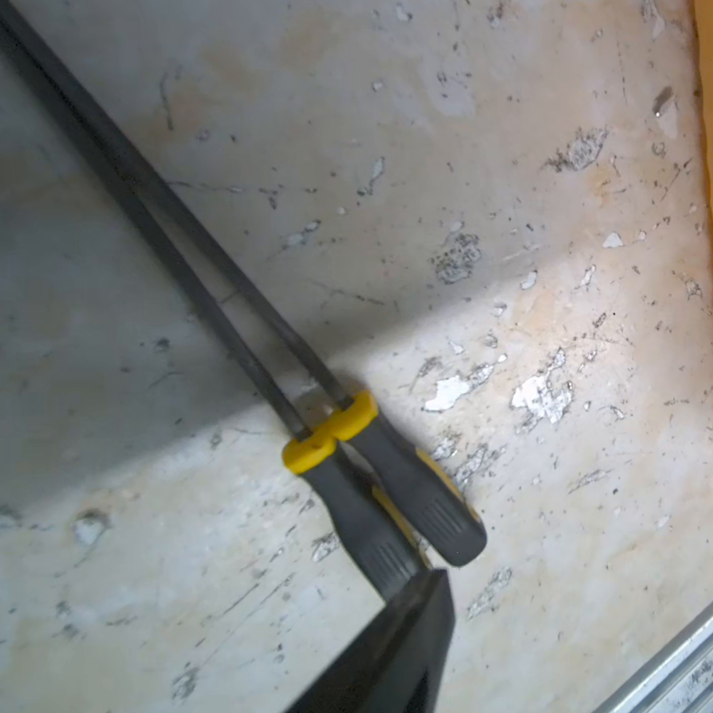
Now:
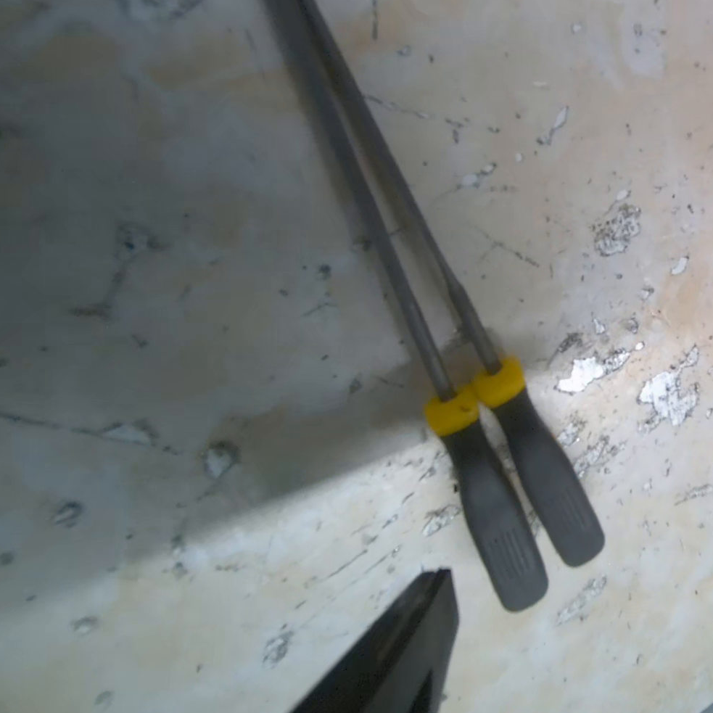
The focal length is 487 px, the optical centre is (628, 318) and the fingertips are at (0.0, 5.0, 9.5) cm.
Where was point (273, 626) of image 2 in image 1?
[176, 666]
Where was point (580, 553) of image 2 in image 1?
[463, 552]
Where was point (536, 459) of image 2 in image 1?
[400, 478]
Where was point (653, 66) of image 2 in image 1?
[464, 106]
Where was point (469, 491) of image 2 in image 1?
[338, 517]
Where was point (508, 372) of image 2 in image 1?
[360, 405]
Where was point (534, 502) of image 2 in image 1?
[407, 516]
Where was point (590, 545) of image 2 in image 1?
[471, 544]
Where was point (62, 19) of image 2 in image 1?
out of view
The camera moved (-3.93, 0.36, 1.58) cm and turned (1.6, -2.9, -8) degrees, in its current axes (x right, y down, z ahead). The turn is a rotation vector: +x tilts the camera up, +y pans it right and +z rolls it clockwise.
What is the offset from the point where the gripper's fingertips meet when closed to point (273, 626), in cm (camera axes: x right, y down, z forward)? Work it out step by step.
In image 1: (176, 666)
Lens distortion: small
With the camera's turn undone = (176, 666) rotated by (-1.6, 2.9, 8) degrees = (169, 607)
Parallax in x = 169 − 273 = -104 px
Pixels from centre = 169 − 628 = -459 px
Depth = (focal length × move right − pixels from centre × move ahead) / parallax = (487 × (-3.93) − (-459) × 1.58) / (-104) = (-1913.91 − (-725.22)) / (-104) = -1188.69 / (-104) = 11.4 cm
Right of the camera ≈ -8.4 cm
Down from the camera ≈ 6.8 cm
Offset = (right, down, depth) − fingertips = (-8.4, 6.8, 11.4) − (0.0, 5.0, 9.5) = (-8.4, 1.8, 1.9) cm
Between the fingers? no
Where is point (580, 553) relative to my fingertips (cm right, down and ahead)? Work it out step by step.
In image 1: (463, 552)
Lens distortion: small
With the camera's turn undone = (463, 552) rotated by (-1.6, 2.9, 8) degrees = (456, 541)
Parallax in x = 456 − 580 = -124 px
Pixels from centre = 456 − 628 = -172 px
Depth = (focal length × move right − pixels from centre × move ahead) / parallax = (487 × (-3.93) − (-172) × 1.58) / (-124) = (-1913.91 − (-271.76)) / (-124) = -1642.15 / (-124) = 13.2 cm
Right of the camera ≈ -1.3 cm
Down from the camera ≈ 5.9 cm
Offset = (right, down, depth) − fingertips = (-1.3, 5.9, 13.2) − (0.0, 5.0, 9.5) = (-1.3, 0.9, 3.7) cm
Between the fingers? no
